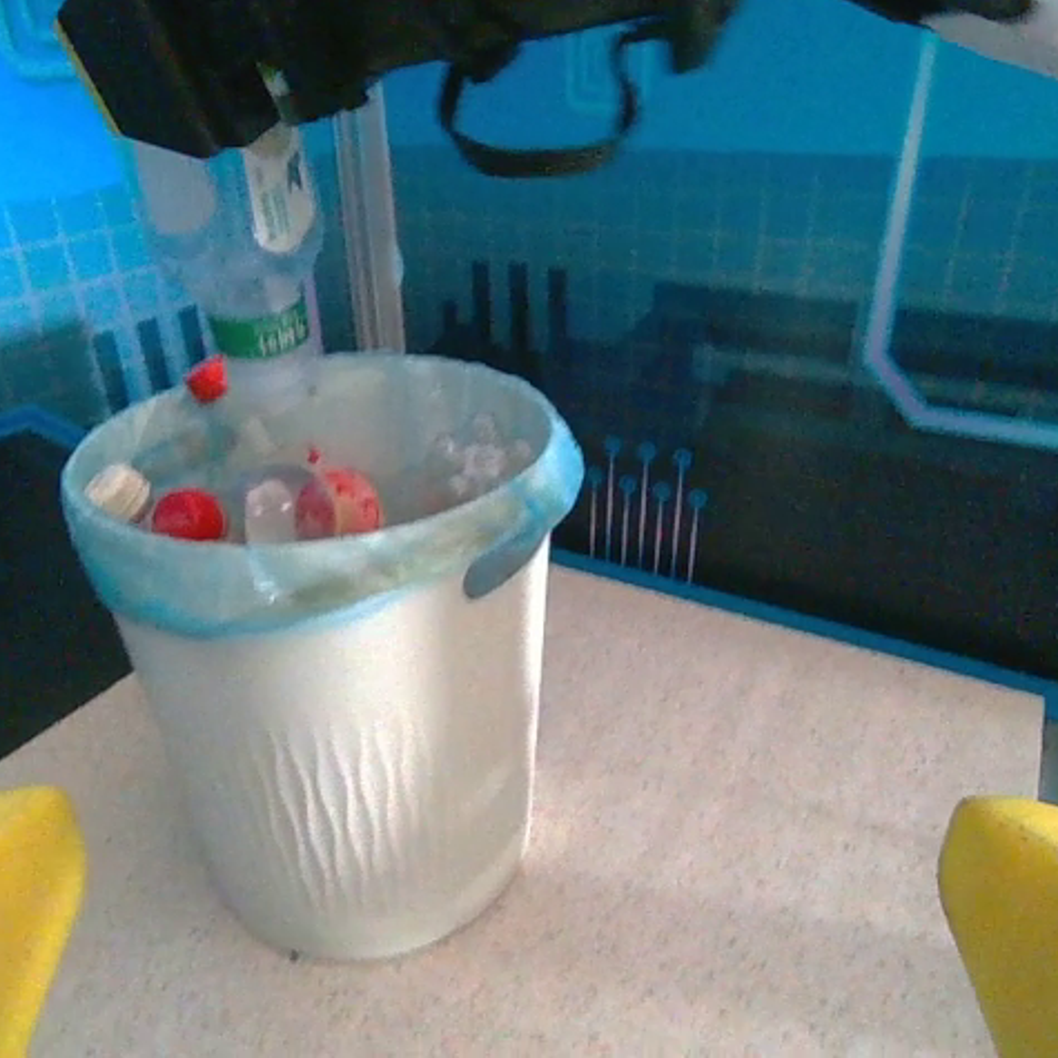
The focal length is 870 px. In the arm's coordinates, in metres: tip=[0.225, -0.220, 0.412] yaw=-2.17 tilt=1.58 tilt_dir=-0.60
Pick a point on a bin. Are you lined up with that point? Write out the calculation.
Bin: at (341, 727)
Where the gripper would land if lowered vertically: below the image
Gap right in the image ~ -0.083 m
Gap up in the image ~ 0.250 m
Image right, in the arm's axes = (cos(yaw), sin(yaw)) = (cos(-2.17), sin(-2.17)) = (-0.564, -0.826)
Image up, in the arm's axes = (-sin(yaw), cos(yaw)) = (0.826, -0.564)
Move = gap right * image right + gap up * image up = -0.083 * (-0.564, -0.826) + 0.250 * (0.826, -0.564) = (0.253, -0.072) m
Target = tip + move = (0.225, -0.220) + (0.253, -0.072) = (0.478, -0.292) m
Length of the move = sqrt(0.253**2 + (-0.072)**2) = 0.263 m
Lined up (within 0.02 m)? 0.263 >= 0.02, so no
